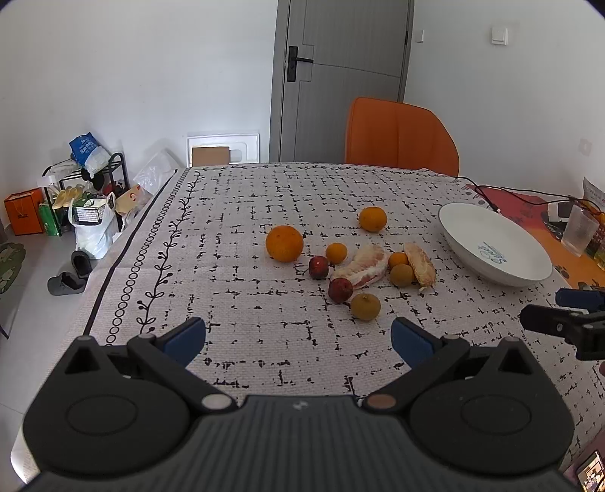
From the wrist camera view, can you tell which is longer in reality, the yellow-brown fruit at (364, 304) or the large orange at (284, 241)? The large orange
Against the dark red fruit at (318, 265), is the white bowl at (494, 246) positioned right or left in this shot? Right
Going by the photo, to move the rack at (116, 161) to where the large orange at (284, 241) is, would you go right or left? Right
The direction from the white bowl at (494, 246) to the rack at (116, 161) in the image: down or up? Up
